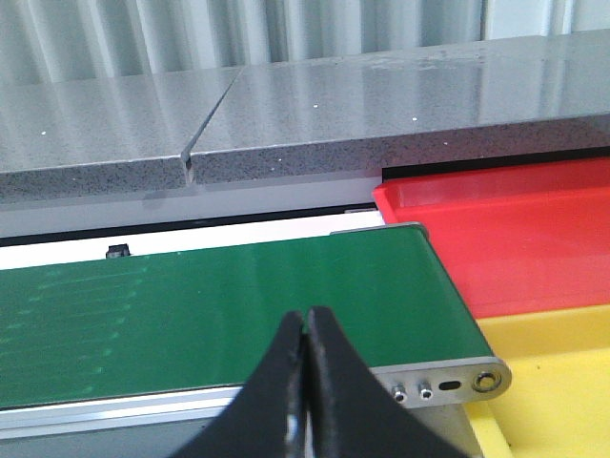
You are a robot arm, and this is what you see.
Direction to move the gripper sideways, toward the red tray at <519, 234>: right.
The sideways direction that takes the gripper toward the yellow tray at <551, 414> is right.
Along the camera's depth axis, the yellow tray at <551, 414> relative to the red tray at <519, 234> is closer.
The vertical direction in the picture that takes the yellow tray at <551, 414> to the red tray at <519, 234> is up.
